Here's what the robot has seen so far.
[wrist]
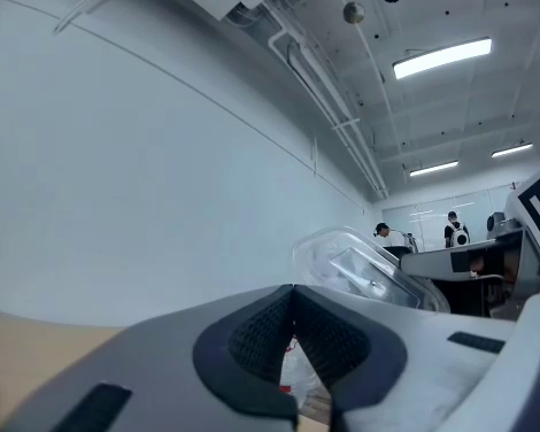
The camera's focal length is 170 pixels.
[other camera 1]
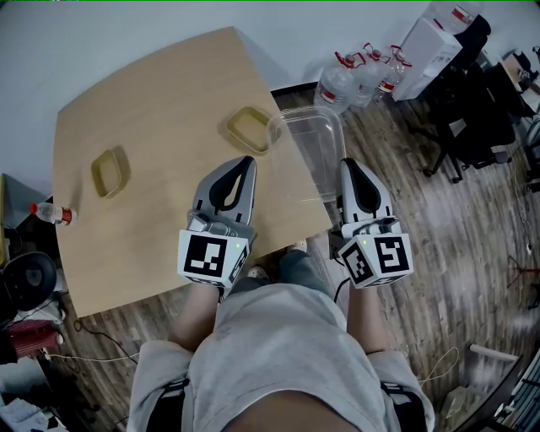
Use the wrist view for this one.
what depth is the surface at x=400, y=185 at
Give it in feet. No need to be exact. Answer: 13
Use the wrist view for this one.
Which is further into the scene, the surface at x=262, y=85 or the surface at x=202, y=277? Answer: surface at x=262, y=85
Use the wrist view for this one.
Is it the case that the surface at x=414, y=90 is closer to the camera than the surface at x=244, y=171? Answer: no
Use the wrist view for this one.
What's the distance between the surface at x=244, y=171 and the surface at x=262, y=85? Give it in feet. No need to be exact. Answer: 4
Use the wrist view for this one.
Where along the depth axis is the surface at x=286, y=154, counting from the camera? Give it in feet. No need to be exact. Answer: 6
